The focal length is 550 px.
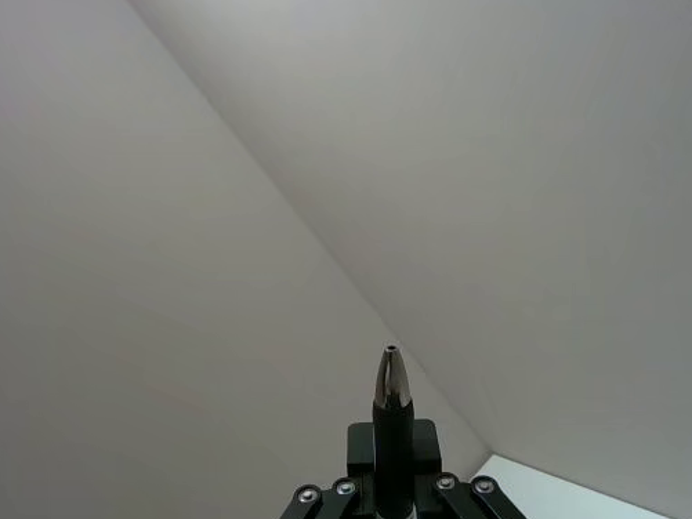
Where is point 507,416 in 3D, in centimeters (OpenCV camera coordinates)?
(23.6, 22.9, 77.5)

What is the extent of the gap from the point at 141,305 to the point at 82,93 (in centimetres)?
31.5

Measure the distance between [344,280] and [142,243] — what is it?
0.31 metres

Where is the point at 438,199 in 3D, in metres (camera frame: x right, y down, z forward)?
(0.091, -0.059, 0.532)

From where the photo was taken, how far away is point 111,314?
2.534 feet

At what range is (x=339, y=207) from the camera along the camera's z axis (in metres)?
0.75

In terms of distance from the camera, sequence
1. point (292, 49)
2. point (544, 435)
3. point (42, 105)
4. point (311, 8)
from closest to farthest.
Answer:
point (311, 8)
point (292, 49)
point (544, 435)
point (42, 105)

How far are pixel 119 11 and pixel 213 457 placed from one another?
674mm

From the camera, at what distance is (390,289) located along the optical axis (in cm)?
80.6

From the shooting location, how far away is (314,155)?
2.289ft

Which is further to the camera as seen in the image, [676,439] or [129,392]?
[129,392]

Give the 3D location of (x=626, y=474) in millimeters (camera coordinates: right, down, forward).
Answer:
(324, 248, 600)

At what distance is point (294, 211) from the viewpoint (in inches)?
35.33

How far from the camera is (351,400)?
0.88 meters

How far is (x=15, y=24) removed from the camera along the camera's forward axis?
2.545 feet

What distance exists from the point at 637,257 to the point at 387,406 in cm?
29.6

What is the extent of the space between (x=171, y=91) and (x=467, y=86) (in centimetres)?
58.9

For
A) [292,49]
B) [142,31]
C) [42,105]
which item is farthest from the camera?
[142,31]

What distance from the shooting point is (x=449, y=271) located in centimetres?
61.5

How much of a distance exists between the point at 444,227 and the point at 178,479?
528mm

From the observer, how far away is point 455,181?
48.8 centimetres

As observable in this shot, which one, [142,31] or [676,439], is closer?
[676,439]

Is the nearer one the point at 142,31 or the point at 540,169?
the point at 540,169
